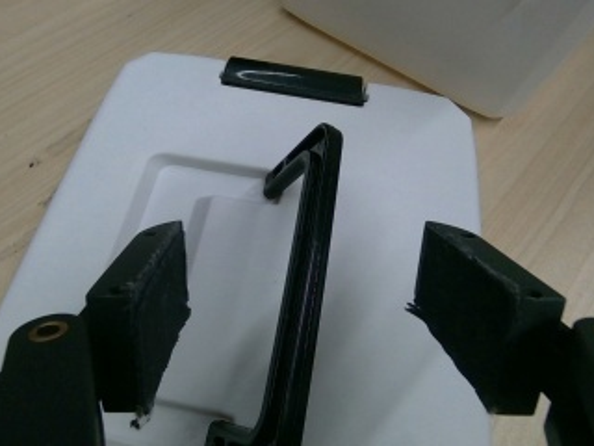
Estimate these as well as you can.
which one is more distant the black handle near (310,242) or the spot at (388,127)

The spot at (388,127) is the more distant one.

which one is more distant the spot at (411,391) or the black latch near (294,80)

The black latch near (294,80) is the more distant one.

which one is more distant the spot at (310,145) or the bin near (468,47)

The bin near (468,47) is the more distant one.

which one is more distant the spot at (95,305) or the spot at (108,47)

The spot at (108,47) is the more distant one.

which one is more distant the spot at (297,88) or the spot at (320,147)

The spot at (297,88) is the more distant one.

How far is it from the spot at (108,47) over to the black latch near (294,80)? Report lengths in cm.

12.8 cm or so.

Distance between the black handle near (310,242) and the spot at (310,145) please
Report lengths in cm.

That's roughly 4.5 cm.

